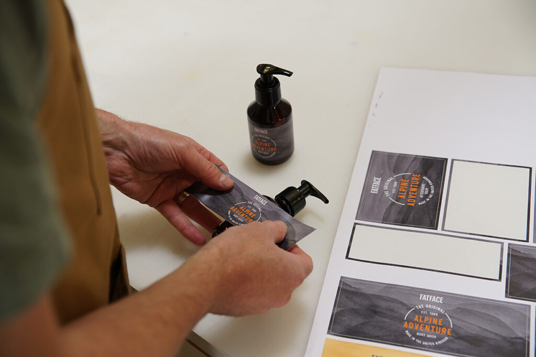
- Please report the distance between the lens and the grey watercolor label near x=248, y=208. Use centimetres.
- 77.8 cm.
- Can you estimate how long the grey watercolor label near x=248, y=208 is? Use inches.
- 5.1 in.
